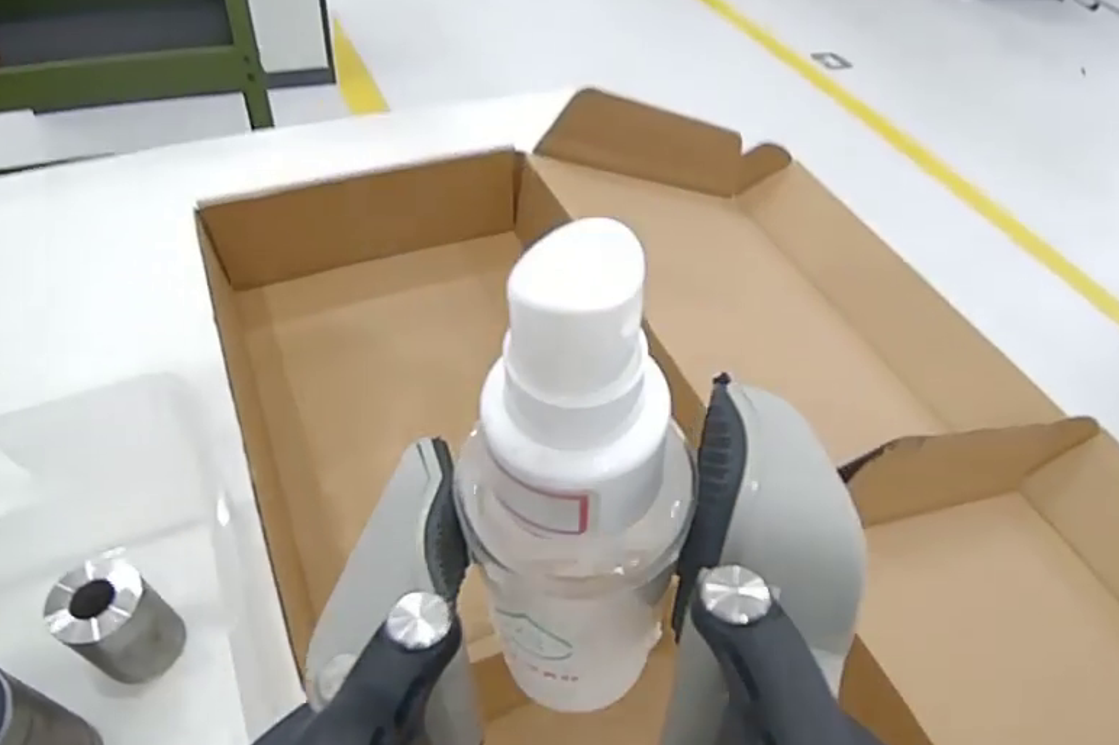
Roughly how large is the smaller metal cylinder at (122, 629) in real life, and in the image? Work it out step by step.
Physical size ≈ 5.8 cm
Endpoints: (66, 574), (163, 670)
Size in pixels = sqrt((163 - 66)^2 + (670 - 574)^2) = 136 px
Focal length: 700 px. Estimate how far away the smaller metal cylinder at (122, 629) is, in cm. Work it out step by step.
Depth = focal length * physical size / size in pixels = 700 * 5.8 / 136 = 29.9 cm
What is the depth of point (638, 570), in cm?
10.7
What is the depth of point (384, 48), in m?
1.950
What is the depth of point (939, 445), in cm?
31.3
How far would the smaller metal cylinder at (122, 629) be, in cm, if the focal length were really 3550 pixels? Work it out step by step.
Depth = focal length * physical size / size in pixels = 3550 * 5.8 / 136 = 151.4 cm
